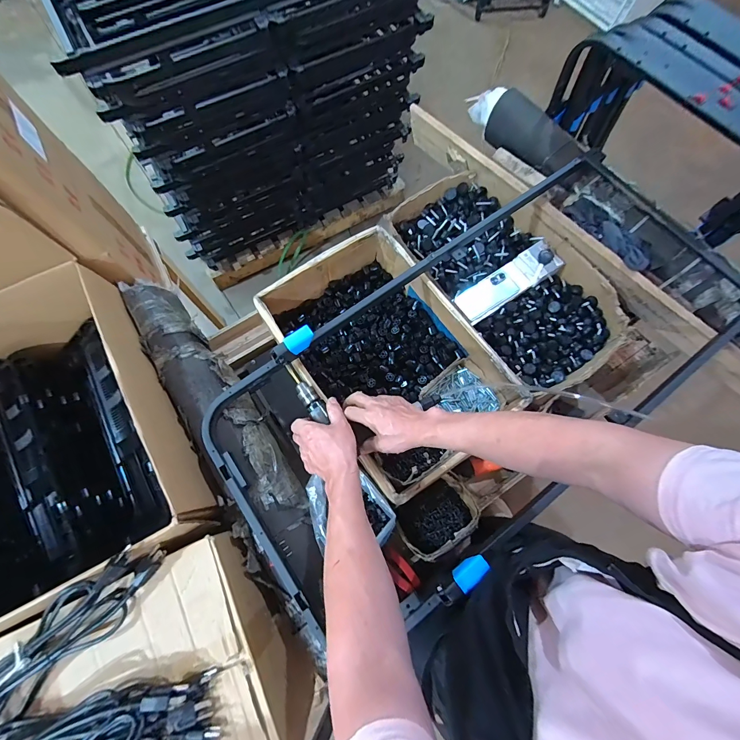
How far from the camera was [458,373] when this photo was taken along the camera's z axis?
0.824 metres

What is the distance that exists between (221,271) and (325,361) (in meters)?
1.127

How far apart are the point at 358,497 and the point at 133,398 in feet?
1.345

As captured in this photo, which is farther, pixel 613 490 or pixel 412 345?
pixel 412 345

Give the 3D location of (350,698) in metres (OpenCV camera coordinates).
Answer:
(-0.019, 0.320, 0.335)

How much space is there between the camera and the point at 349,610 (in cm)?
39.0

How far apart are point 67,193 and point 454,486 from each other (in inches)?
37.70

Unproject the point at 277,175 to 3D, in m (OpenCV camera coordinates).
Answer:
(-0.379, -0.799, 1.414)

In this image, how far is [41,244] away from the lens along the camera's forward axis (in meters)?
0.603

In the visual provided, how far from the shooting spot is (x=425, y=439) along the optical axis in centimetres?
54.0

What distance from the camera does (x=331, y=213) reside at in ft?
5.664

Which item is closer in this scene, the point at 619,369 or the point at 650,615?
the point at 650,615

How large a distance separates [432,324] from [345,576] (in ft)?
1.941

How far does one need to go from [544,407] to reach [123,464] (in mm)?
965

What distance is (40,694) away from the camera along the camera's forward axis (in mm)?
482

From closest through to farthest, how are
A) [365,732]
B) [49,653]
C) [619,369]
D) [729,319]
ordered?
[365,732]
[49,653]
[729,319]
[619,369]

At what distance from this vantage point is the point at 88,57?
83.4 cm

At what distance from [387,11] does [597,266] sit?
1234 mm

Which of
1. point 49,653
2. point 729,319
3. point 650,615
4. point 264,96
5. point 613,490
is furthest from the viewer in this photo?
point 264,96

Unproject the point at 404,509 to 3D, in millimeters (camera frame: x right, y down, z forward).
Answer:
(77, 308, 758)

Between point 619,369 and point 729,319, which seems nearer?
point 729,319

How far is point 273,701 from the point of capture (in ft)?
1.602

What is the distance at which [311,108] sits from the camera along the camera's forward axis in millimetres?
1204
